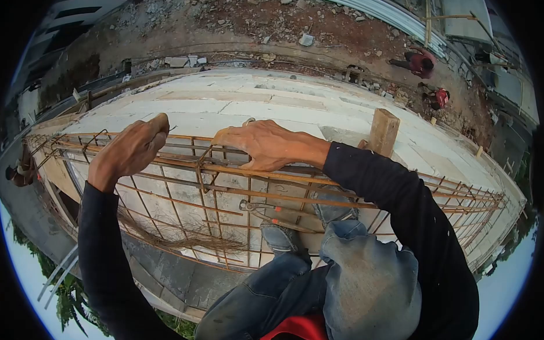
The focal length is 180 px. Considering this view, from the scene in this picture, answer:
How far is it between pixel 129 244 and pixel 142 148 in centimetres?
155.0

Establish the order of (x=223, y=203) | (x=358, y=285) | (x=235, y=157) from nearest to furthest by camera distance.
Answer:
(x=358, y=285) → (x=235, y=157) → (x=223, y=203)

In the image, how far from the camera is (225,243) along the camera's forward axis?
0.548 meters

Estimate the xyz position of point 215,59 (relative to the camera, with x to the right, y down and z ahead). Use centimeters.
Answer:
(-125.6, -244.1, 327.8)

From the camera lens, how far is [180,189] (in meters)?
0.483

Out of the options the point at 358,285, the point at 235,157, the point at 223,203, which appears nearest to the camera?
the point at 358,285

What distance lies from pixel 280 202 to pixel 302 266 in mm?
208

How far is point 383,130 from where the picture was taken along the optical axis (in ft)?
1.451

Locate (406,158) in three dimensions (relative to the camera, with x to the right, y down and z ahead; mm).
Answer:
(413, -36, 437)

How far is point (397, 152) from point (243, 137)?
19.07 inches

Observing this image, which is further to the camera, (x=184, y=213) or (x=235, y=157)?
(x=184, y=213)

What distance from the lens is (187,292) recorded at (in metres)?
2.385

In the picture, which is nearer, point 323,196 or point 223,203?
point 323,196

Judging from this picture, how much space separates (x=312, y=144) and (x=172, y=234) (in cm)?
58.9

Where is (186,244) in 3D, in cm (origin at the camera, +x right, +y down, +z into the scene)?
(-32.6, 28.3, 58.4)

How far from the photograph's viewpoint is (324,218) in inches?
16.52

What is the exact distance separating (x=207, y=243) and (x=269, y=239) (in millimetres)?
234

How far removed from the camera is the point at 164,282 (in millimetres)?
1677

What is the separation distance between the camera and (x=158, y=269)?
5.130ft

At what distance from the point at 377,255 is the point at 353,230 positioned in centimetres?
25.2

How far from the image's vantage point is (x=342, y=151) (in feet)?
0.848

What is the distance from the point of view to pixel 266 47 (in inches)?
124.82
